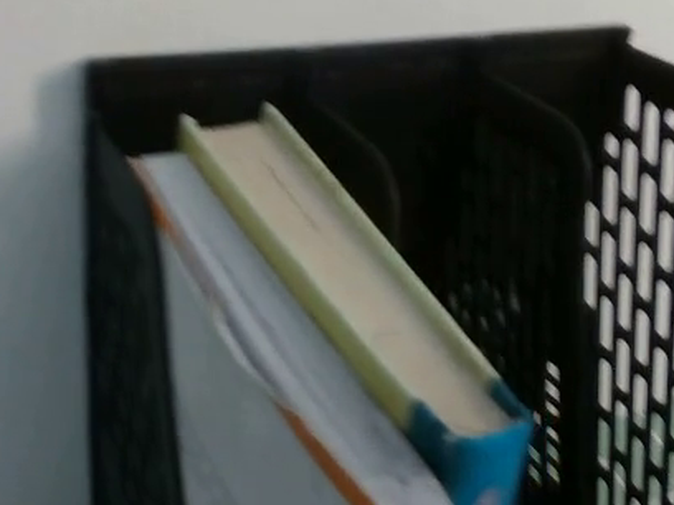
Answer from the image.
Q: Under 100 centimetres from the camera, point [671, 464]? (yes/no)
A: yes
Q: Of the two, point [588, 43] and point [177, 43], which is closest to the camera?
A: point [177, 43]
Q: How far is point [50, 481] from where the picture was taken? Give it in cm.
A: 46.1
